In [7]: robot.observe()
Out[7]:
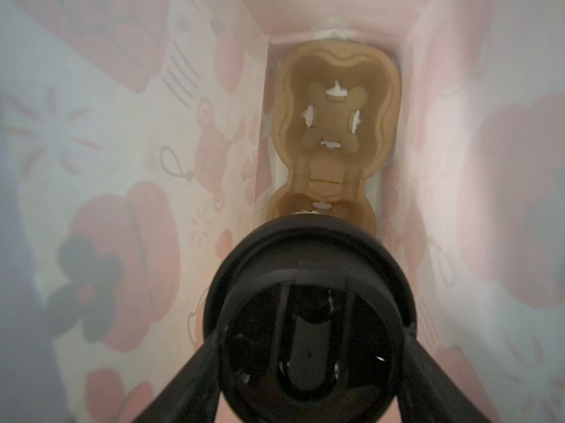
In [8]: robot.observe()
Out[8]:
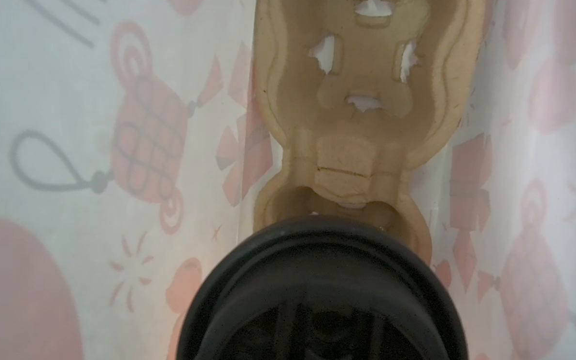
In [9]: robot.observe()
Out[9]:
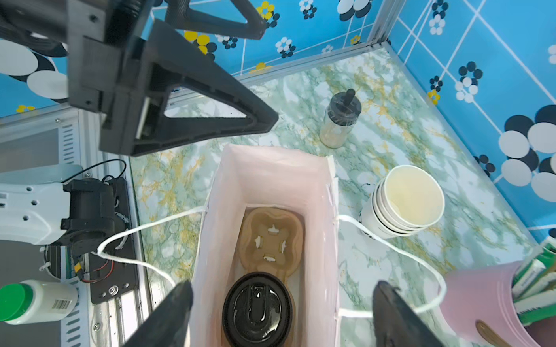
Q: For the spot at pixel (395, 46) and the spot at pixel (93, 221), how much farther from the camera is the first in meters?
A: 0.360 m
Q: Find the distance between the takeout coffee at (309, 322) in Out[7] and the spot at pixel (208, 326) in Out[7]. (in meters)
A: 0.041 m
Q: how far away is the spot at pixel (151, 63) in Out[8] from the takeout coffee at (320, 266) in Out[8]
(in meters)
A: 0.074 m
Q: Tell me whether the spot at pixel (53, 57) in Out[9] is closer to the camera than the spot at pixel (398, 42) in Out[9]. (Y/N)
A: Y
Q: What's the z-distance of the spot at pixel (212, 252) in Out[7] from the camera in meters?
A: 0.150 m
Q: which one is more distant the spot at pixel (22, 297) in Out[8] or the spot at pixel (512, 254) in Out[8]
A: the spot at pixel (512, 254) in Out[8]
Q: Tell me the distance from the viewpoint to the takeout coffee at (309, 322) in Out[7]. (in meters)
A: 0.081 m
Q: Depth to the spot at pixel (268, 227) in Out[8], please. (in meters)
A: 0.092 m
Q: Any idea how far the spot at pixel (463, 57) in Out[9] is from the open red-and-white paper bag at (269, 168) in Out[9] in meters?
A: 0.542 m
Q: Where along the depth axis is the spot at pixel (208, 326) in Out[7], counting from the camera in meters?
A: 0.096 m
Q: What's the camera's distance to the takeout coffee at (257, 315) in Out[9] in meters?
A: 0.345 m
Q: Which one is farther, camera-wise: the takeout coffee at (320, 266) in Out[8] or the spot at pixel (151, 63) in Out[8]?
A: the spot at pixel (151, 63) in Out[8]
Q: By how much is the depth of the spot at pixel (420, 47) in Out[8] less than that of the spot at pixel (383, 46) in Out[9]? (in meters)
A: 0.577 m
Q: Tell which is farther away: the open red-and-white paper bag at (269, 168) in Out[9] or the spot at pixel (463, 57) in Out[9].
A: the spot at pixel (463, 57) in Out[9]
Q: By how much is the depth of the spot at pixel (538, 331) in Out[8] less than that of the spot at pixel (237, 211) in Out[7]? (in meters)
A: 0.091 m
